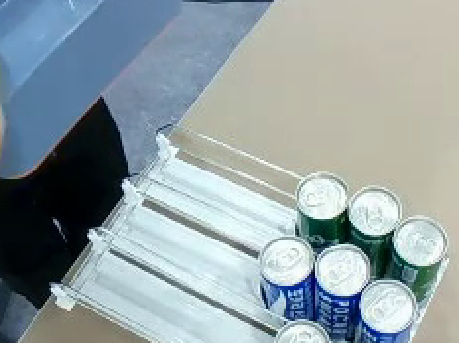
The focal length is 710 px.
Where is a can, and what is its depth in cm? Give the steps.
Pixel: (286, 263)
Opposite edges: (262, 278), (312, 278)
Apparent size = 312 - 262 = 50 px
True size ≈ 4.5 cm
Distance from the camera = focal length · true size / apparent size = 710 · 4.5 / 50 = 63.9 cm
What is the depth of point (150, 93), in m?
2.081
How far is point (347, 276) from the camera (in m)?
0.635
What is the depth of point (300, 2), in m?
0.952
